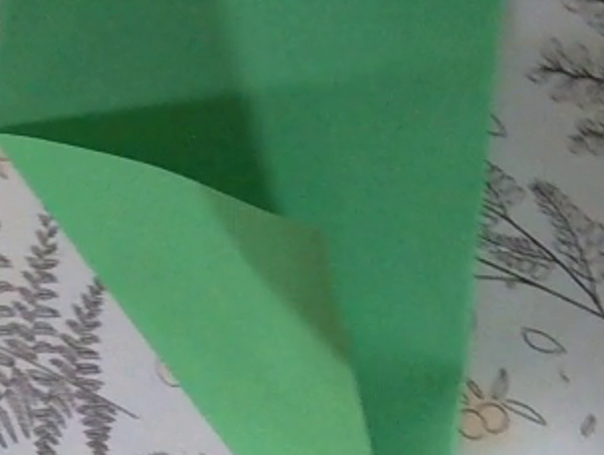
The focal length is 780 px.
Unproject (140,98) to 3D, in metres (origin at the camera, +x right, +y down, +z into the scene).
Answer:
(-0.035, -0.028, 0.166)

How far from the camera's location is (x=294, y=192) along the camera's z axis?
0.150 meters

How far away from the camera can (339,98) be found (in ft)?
0.476

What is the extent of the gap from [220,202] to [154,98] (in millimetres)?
29

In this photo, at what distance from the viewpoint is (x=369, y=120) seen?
0.143 meters

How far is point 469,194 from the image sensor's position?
135 millimetres

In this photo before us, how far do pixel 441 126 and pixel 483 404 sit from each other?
0.048 m

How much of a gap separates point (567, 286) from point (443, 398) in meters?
0.028

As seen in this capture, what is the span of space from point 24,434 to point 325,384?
0.291ft

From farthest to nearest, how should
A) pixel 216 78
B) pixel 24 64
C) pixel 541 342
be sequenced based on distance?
1. pixel 24 64
2. pixel 216 78
3. pixel 541 342

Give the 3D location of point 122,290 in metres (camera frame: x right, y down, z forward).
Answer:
(-0.040, 0.014, 0.171)

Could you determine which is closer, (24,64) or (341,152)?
(341,152)

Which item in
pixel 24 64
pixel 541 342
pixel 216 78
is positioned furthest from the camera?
pixel 24 64

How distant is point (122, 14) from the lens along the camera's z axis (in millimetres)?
168

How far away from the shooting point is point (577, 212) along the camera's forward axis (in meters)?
0.128

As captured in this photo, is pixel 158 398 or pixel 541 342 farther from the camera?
pixel 158 398

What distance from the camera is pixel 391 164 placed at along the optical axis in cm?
14.1

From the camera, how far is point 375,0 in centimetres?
14.1

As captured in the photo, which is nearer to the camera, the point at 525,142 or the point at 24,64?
the point at 525,142

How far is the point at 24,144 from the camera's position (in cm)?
18.2

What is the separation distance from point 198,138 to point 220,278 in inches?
1.15

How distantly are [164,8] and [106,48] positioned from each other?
1.7 centimetres

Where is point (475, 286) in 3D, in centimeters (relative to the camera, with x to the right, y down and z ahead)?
(2.9, 1.0, 13.6)
